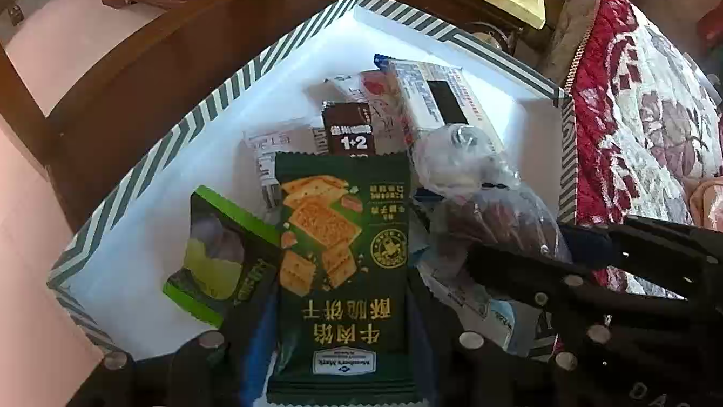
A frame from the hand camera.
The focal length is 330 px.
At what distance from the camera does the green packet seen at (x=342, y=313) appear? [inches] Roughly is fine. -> About 4 inches.
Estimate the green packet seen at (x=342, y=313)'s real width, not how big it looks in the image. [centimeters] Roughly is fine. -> Something like 4 centimeters.
